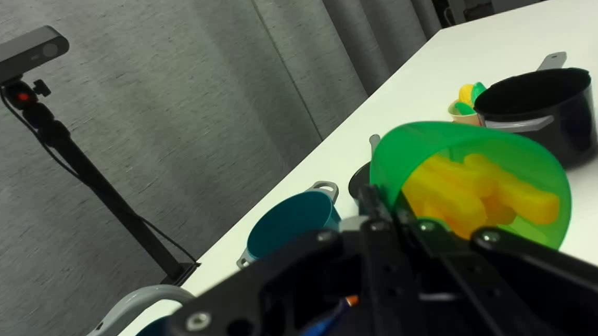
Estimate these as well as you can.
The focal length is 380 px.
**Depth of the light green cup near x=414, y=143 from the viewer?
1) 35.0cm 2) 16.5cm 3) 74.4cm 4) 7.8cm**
2

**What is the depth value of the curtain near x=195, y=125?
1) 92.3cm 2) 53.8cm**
1

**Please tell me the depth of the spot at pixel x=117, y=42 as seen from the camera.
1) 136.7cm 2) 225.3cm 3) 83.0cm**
3

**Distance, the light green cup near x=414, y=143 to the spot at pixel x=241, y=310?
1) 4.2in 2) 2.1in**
1

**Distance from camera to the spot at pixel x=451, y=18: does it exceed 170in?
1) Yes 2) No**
2

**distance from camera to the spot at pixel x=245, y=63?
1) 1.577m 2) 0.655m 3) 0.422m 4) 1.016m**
4

